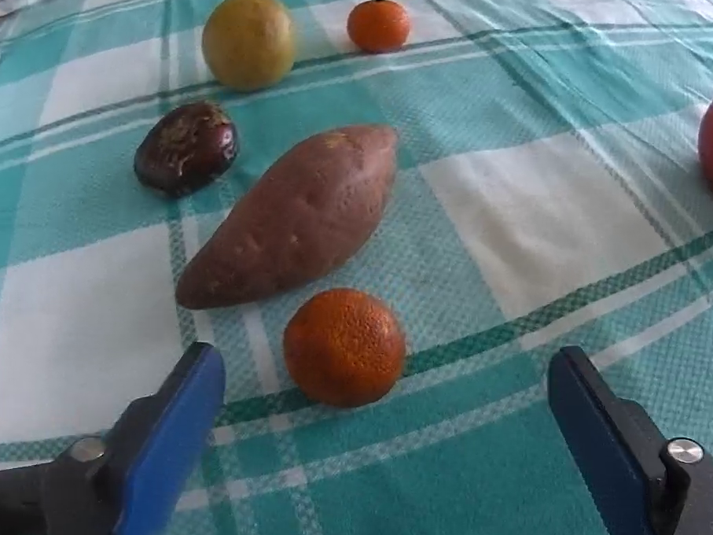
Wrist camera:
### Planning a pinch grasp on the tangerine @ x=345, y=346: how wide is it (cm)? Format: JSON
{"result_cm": 3.2}

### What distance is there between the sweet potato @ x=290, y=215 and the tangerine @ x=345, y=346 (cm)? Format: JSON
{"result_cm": 4.1}

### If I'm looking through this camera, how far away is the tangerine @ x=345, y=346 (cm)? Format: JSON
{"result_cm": 11.7}

